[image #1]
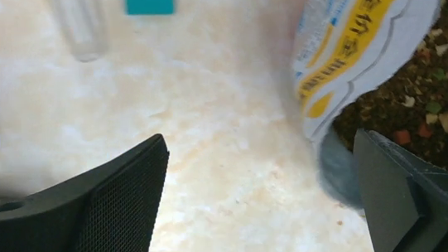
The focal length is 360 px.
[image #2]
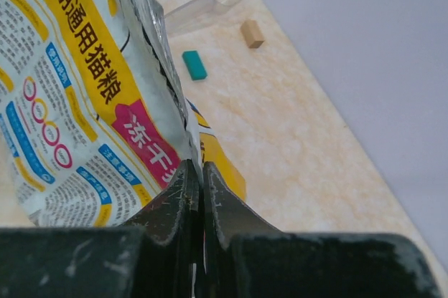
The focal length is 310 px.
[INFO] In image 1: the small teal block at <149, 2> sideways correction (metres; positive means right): -0.12
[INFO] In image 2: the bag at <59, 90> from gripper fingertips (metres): 0.12
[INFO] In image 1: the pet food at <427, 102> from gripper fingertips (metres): 0.26
